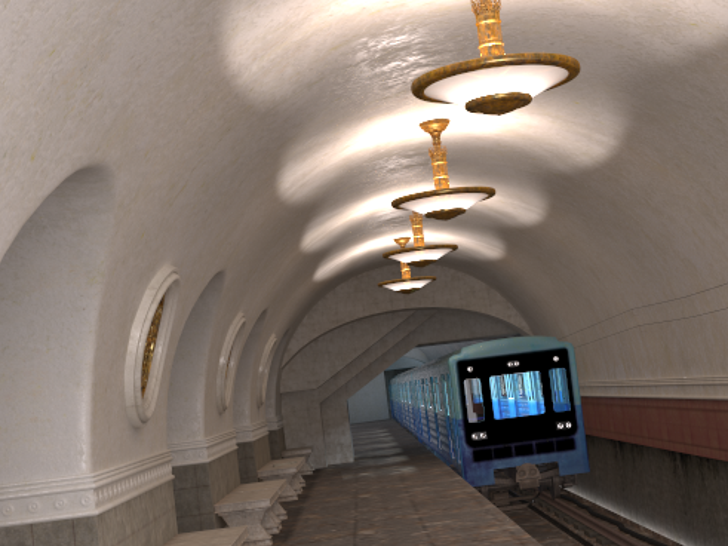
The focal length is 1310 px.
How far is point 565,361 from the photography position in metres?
22.1

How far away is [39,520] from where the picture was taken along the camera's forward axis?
8.16 m

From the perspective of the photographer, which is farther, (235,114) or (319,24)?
(235,114)

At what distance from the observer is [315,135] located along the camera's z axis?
1128 centimetres

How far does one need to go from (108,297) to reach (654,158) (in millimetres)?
5698

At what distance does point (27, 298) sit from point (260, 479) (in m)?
13.0

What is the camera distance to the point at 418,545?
1257cm

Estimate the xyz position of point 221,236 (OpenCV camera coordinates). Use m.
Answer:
(-1.24, -0.32, 11.63)

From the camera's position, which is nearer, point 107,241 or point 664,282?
point 107,241

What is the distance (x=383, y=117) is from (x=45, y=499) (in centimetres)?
511

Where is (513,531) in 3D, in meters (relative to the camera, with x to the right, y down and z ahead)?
(1.45, 2.51, 12.66)

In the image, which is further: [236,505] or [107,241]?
[236,505]

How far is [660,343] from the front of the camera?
53.7 ft

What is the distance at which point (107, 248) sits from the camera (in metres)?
7.84

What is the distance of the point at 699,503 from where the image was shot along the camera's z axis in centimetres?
1595

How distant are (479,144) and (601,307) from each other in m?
5.91

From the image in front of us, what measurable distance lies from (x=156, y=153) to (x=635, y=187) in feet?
22.1

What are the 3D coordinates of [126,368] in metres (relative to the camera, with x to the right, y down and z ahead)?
(-1.66, 0.67, 9.35)

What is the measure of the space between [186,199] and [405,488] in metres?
11.1

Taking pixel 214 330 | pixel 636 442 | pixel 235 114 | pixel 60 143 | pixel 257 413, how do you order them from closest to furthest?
pixel 60 143 → pixel 235 114 → pixel 214 330 → pixel 636 442 → pixel 257 413

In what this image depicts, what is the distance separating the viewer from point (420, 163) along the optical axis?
49.1 feet

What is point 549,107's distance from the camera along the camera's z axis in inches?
465

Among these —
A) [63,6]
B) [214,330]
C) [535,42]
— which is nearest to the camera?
[63,6]
